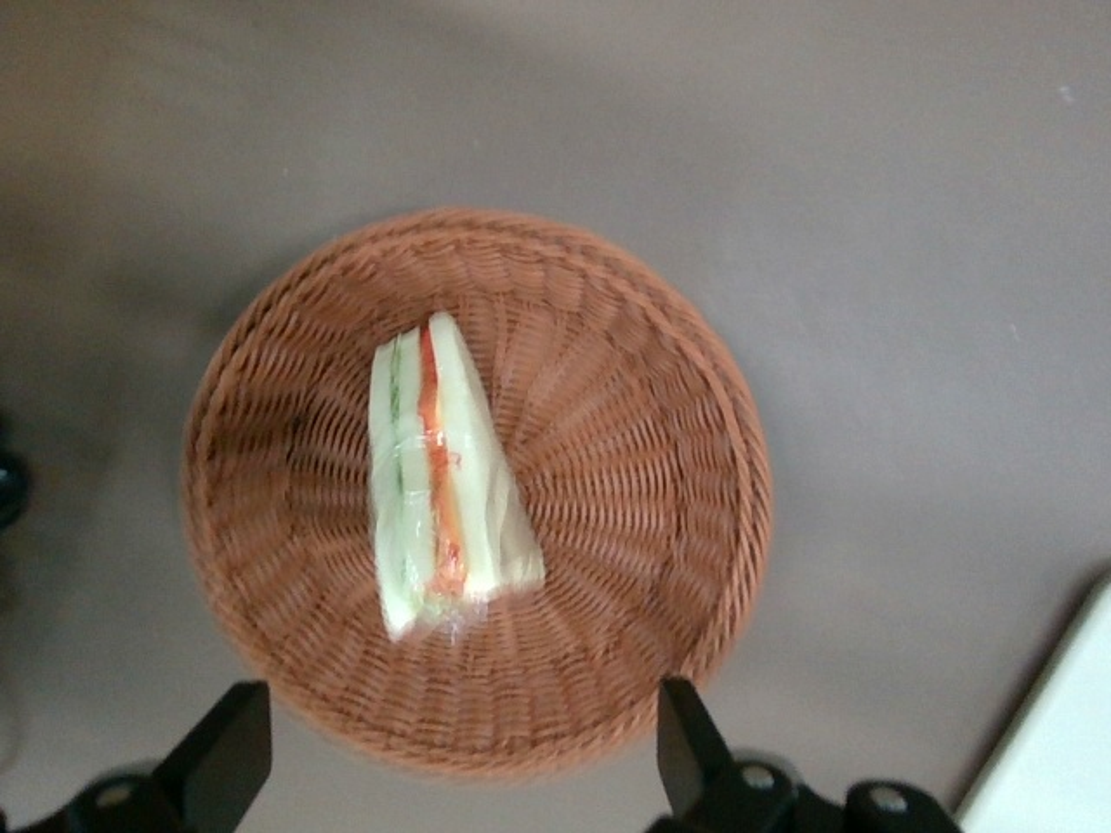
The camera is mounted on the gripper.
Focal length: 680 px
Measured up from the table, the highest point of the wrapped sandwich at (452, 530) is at 12.6 cm.
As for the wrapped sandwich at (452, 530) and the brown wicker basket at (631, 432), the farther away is the brown wicker basket.
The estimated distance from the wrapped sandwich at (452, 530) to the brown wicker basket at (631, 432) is 12.9 cm.
